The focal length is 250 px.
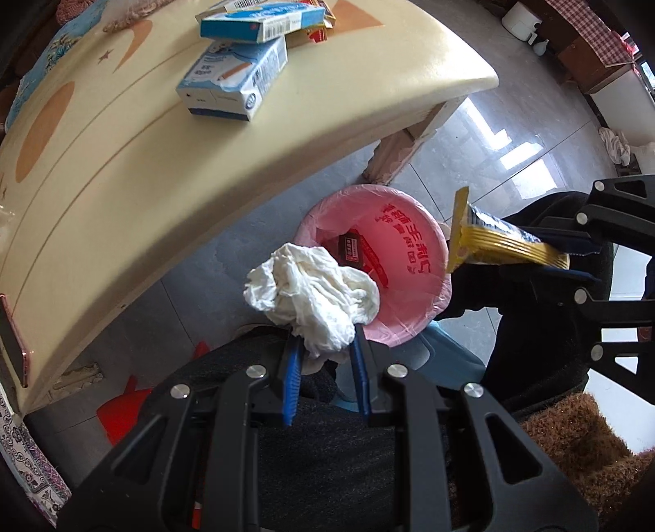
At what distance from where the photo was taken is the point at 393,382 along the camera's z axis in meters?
0.074

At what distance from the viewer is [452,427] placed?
6.0 centimetres

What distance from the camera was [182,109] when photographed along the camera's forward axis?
0.176m

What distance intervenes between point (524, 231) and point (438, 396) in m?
0.095

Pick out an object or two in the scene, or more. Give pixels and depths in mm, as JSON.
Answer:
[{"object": "cream table", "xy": [123, 184], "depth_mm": 168}, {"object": "dark red packet", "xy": [352, 250], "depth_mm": 569}, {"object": "crumpled white tissue", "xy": [311, 291], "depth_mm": 95}, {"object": "pink-lined trash bin", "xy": [426, 262], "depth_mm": 435}]

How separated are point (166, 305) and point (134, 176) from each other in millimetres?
562

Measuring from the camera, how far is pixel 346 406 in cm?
43.2

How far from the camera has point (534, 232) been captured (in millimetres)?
98

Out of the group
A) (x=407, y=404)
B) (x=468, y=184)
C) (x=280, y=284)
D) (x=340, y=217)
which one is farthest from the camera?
(x=468, y=184)

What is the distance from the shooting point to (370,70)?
19.2cm

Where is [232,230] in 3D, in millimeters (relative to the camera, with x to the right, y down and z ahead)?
(-255, -88, 636)

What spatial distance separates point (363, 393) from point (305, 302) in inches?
1.57

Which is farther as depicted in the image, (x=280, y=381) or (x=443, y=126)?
(x=443, y=126)

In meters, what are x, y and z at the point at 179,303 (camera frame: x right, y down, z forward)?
(-0.418, 0.113, 0.613)

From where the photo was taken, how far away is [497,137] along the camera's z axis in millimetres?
718

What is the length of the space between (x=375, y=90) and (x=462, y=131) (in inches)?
29.01

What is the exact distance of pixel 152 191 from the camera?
170mm

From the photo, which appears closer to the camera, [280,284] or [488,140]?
[280,284]
